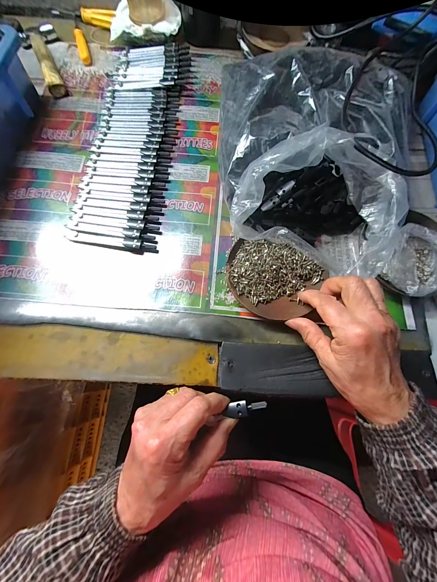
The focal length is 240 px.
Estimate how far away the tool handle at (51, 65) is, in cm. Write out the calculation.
Edge pixels: (32, 32), (61, 98)
Physical span: about 11.4 cm
Span in pixels = sqrt((61 - 32)^2 + (98 - 32)^2) = 72 px
Depth = focal length * physical span / span in pixels = 240 * 11.4 / 72 = 38.0 cm
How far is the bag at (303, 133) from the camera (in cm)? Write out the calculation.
Edge pixels: (331, 49), (331, 274)
Physical span: about 27.8 cm
Span in pixels = 274 - 49 = 225 px
Depth = focal length * physical span / span in pixels = 240 * 27.8 / 225 = 29.7 cm
